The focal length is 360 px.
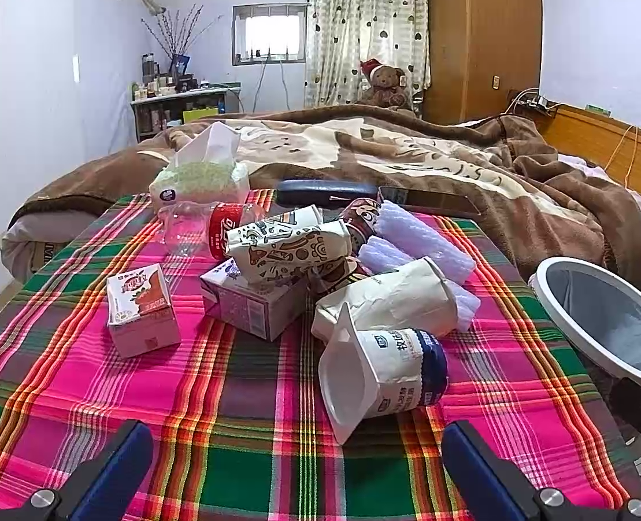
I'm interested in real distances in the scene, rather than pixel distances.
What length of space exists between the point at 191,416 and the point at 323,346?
0.108 metres

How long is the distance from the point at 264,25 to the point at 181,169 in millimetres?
2545

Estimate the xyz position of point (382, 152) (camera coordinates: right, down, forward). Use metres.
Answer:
(0.200, -0.355, 1.114)

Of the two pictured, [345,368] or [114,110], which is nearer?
[345,368]

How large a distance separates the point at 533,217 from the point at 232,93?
7.456 feet

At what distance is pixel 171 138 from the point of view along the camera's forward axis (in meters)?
1.043

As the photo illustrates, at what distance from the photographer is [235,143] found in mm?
478

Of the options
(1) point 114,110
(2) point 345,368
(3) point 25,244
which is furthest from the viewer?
(1) point 114,110

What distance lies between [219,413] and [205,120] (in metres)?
1.737

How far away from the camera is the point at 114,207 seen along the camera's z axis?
524 mm

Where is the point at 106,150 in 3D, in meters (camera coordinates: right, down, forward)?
(-1.271, -0.728, 1.819)

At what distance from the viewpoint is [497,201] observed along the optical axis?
0.764 meters

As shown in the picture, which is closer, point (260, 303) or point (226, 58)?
point (260, 303)

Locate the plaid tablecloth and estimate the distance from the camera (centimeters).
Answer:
(245, 493), 15.1 centimeters

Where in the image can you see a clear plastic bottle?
(199, 224)

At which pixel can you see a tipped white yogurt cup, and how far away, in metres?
[378,372], 0.175 metres

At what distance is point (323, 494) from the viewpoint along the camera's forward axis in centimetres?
15.4

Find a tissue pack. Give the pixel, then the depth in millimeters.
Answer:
[199, 178], 477 millimeters

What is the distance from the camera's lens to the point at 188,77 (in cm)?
229.0

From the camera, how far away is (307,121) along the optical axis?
162.7 centimetres

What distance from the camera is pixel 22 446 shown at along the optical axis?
5.80 inches
